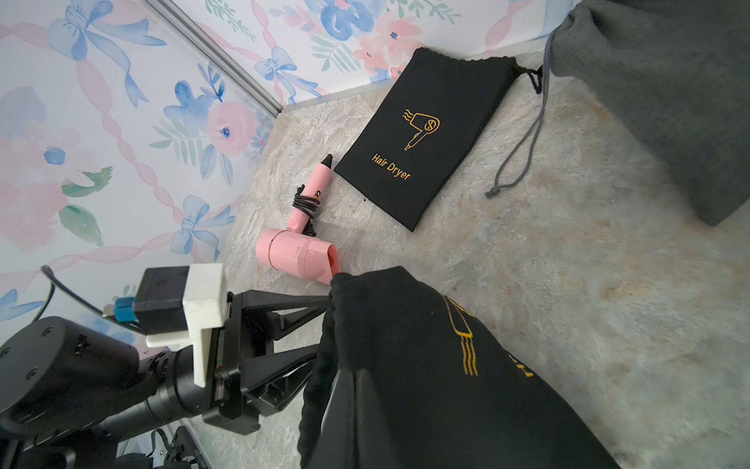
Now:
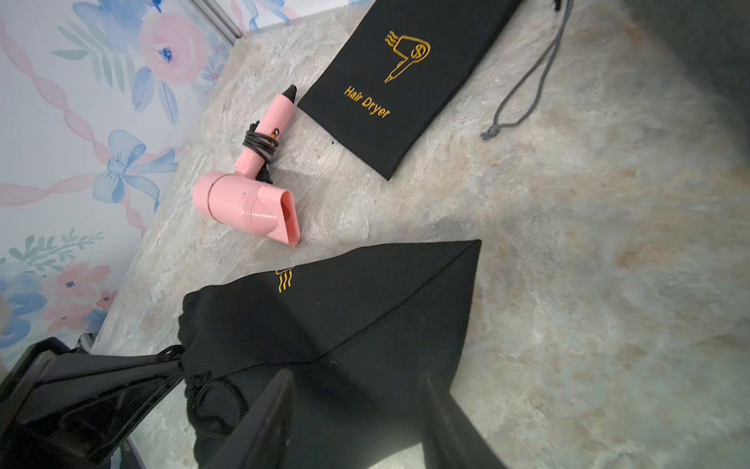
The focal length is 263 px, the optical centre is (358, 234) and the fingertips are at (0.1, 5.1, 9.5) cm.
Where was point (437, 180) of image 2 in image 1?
[452, 231]
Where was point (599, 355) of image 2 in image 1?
[593, 373]
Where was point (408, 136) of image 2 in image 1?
[426, 195]
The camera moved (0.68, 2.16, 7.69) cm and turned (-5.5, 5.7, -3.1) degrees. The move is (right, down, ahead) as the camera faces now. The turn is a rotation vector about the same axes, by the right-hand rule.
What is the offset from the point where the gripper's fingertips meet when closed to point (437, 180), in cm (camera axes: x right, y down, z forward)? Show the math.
Match in image 1: (452, 231)
Lens distortion: small, but non-square pixels can throw off triangulation
Depth: about 28.4 cm
Right of the camera: about 8.5 cm
Down from the camera: about -5.5 cm
Offset = (right, down, depth) - fingertips = (8.5, -5.5, 28.4) - (0.1, 5.1, 9.5) = (8.4, -10.6, 18.9) cm
Between the fingers? no
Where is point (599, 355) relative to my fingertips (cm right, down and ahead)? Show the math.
Match in image 1: (593, 373)
Lens distortion: small
Without the rotation = (593, 373) rotated by (5.5, -5.7, 3.1) degrees = (535, 344)
Shift in x = 535 - 599 = -64 px
Pixels from centre = 535 - 358 = 177 px
Depth = (focal length * move right - pixels from centre * move ahead) / shift = (263 * 0.68 - 177 * 7.69) / (-64) = (178.84 - 1361.13) / (-64) = -1182.29 / (-64) = 18.5 cm
Right of the camera: about 17.0 cm
Down from the camera: about 7.9 cm
Offset = (right, down, depth) - fingertips = (17.0, 7.9, 18.5) - (0.1, 5.1, 9.5) = (16.9, 2.8, 9.0) cm
Between the fingers? no
